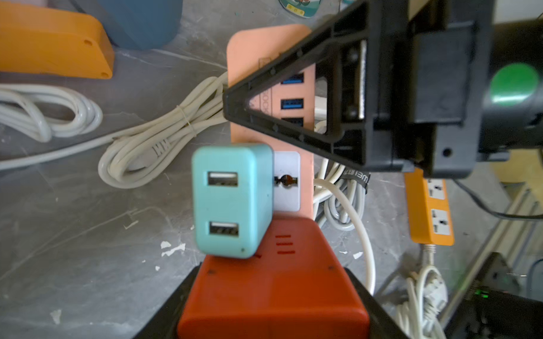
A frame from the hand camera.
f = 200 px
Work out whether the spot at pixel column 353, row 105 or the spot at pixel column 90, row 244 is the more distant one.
I'd go with the spot at pixel column 90, row 244.
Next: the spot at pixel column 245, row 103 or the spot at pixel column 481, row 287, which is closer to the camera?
The spot at pixel column 245, row 103 sits closer.
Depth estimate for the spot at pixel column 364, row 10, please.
It's 8.2 cm away.
